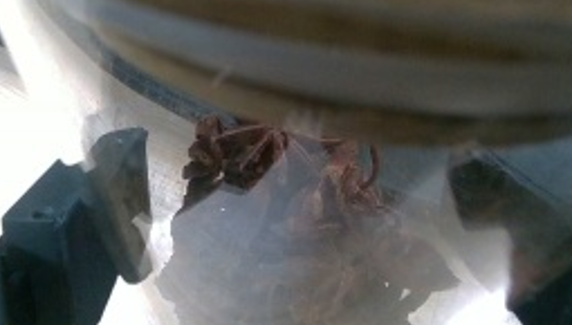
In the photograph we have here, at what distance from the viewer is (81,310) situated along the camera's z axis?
73 mm

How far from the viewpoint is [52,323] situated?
7.0 centimetres

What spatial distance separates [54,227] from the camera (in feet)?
0.216

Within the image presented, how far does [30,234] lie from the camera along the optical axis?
0.066 meters

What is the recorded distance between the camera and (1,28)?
20.8 cm
